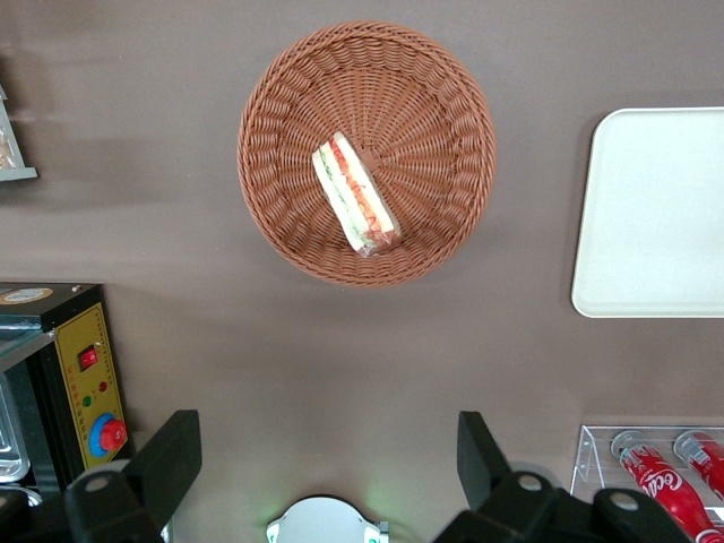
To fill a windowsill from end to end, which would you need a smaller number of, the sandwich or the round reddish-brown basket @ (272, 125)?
the round reddish-brown basket
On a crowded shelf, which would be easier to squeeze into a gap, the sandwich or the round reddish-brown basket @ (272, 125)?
the sandwich
